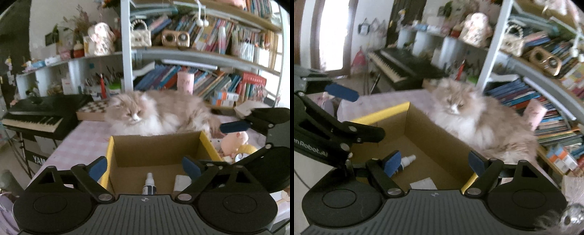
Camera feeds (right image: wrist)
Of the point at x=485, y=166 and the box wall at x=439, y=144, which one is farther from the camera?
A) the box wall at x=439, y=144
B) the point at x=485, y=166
A) the box wall at x=439, y=144
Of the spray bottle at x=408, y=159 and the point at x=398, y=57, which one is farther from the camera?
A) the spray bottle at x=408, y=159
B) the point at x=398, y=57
B) the point at x=398, y=57
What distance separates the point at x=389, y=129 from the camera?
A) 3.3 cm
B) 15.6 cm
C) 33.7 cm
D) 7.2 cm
C) 33.7 cm
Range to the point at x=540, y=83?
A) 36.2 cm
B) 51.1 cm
B) 51.1 cm
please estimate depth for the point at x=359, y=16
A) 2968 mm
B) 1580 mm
B) 1580 mm
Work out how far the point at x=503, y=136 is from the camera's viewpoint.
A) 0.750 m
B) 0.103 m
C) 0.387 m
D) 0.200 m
C) 0.387 m
